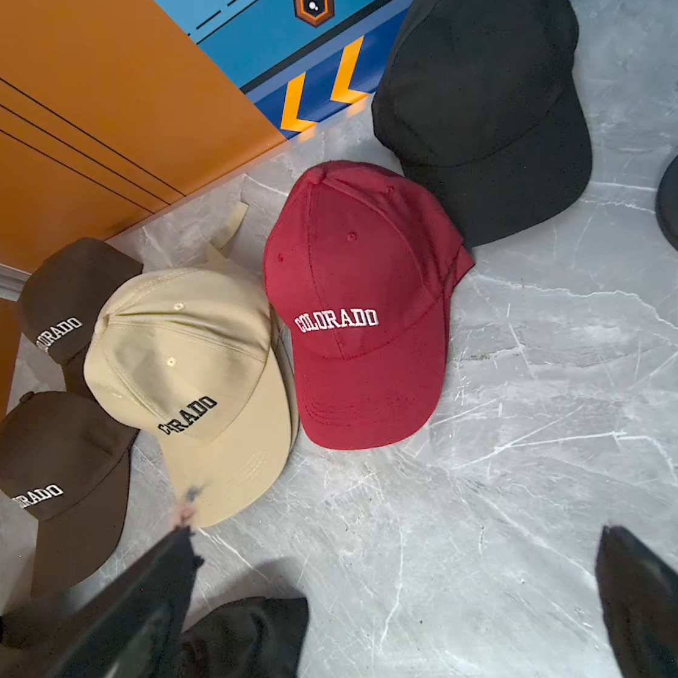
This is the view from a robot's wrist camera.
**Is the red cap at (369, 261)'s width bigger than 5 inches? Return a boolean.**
true

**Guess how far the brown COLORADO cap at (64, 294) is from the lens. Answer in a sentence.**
The depth at the brown COLORADO cap at (64, 294) is 21.7 inches.

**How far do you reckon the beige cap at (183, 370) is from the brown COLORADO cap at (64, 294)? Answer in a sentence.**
The distance separating the beige cap at (183, 370) and the brown COLORADO cap at (64, 294) is roughly 11.5 inches.

